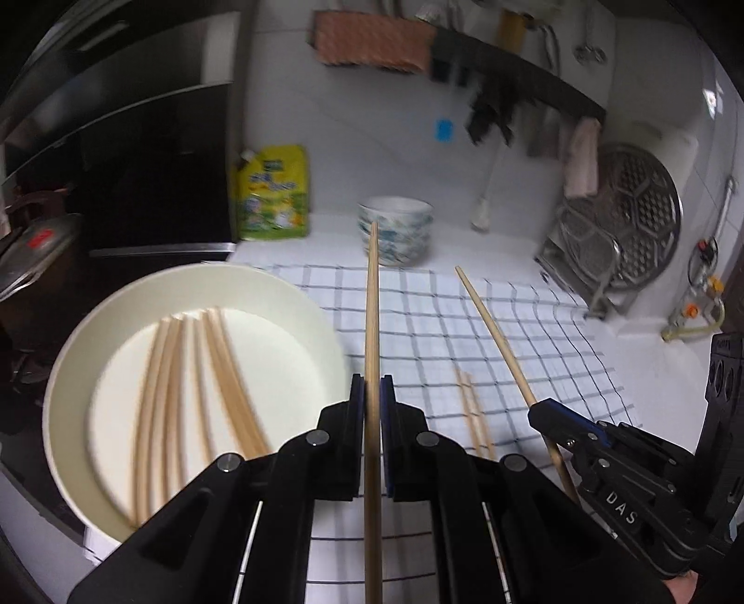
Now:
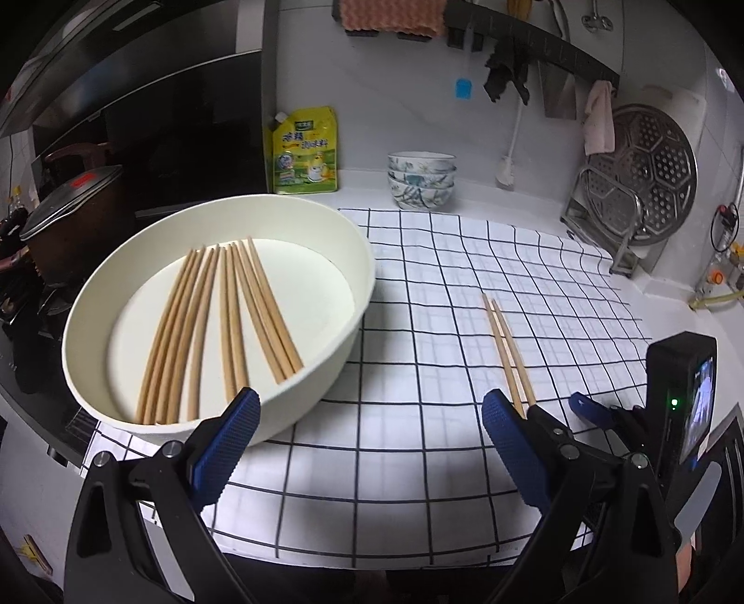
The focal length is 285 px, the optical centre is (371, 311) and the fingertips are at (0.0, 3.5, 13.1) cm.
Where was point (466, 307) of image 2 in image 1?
[438, 385]
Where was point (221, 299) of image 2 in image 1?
[194, 384]
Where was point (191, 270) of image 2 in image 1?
[162, 344]
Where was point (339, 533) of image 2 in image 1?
out of view
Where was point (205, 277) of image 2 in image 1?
[176, 354]
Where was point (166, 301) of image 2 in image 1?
[140, 378]
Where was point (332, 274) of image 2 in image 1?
[301, 355]
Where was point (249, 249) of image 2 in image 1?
[217, 322]
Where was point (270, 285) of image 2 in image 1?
[241, 367]
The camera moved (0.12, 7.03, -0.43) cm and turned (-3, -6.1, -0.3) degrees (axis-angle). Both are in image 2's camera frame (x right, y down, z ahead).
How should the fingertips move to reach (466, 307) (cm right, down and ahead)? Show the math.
Match in image 1: (438, 385)
Lens distortion: small
Without the rotation = (438, 385) rotated by (3, 6.1, 0.3) degrees = (470, 372)
Shift in y = 372 - 307 = 65 px
Pixels from centre = 372 - 311 = 61 px
Depth = (focal length × move down - pixels from centre × move ahead) / shift = (285 × 7.03 - 61 × (-0.43)) / 65 = (2003.55 - (-26.23)) / 65 = 2029.78 / 65 = 31.2 cm
Right of the camera ≈ 10.8 cm
Down from the camera ≈ -0.4 cm
Offset = (right, down, depth) - fingertips = (10.8, -0.4, 31.2) - (0.0, 3.5, 13.1) = (10.8, -3.9, 18.1) cm
Between the fingers? no
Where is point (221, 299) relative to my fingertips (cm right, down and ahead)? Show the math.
Match in image 1: (194, 384)
Lens distortion: too large to triangulate
Estimated depth ≈ 24.9 cm
Right of the camera ≈ -14.6 cm
Down from the camera ≈ -1.2 cm
Offset = (right, down, depth) - fingertips = (-14.6, -1.2, 24.9) - (0.0, 3.5, 13.1) = (-14.6, -4.7, 11.8) cm
Between the fingers? no
